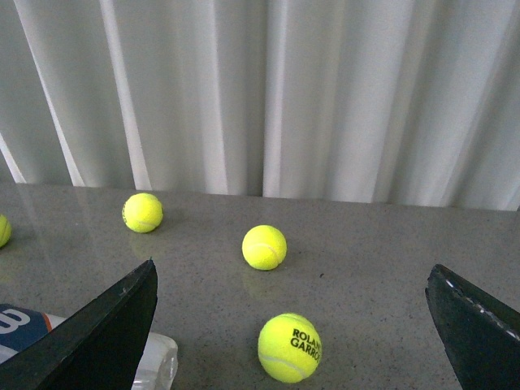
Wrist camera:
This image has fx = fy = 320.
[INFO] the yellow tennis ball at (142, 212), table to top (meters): 0.06
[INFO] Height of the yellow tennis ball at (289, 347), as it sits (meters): 0.06
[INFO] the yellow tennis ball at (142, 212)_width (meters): 0.07
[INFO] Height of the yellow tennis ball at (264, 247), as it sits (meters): 0.06
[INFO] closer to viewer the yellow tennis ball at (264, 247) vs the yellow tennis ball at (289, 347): yellow tennis ball at (289, 347)
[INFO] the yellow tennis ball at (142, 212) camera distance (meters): 0.54
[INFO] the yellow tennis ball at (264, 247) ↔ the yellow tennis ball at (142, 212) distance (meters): 0.22
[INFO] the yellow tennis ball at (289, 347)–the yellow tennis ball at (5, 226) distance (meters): 0.49
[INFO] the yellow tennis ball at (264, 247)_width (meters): 0.07
